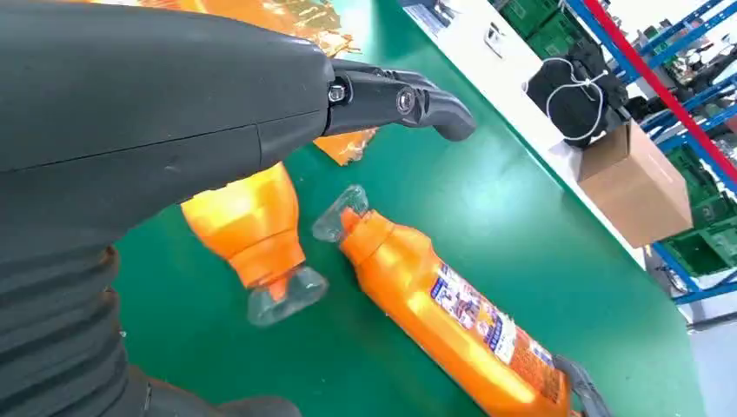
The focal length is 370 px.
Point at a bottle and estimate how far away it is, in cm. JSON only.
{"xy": [469, 336], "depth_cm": 31.4}
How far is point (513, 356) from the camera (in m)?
0.322
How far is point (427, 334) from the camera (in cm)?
32.0
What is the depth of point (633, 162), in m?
0.773
